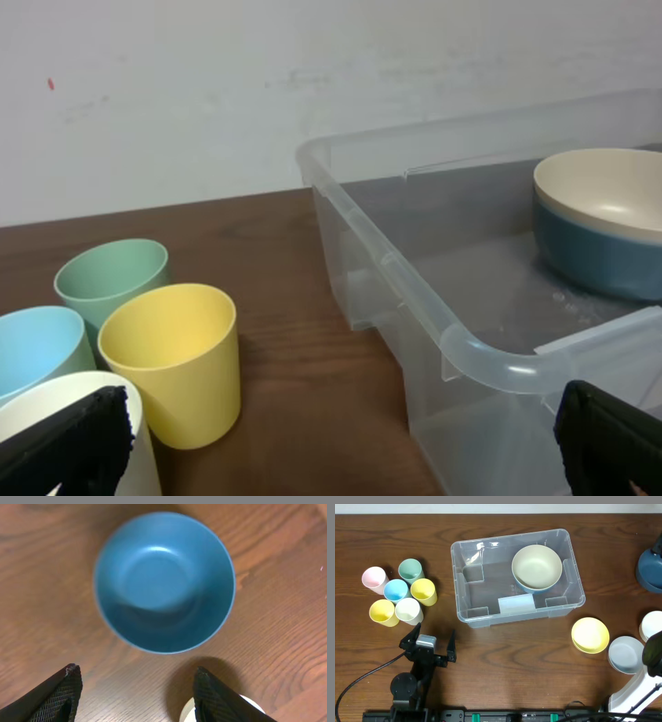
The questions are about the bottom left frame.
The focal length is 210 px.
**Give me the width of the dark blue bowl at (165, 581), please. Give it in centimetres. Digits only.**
17

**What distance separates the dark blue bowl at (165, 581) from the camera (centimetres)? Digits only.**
31

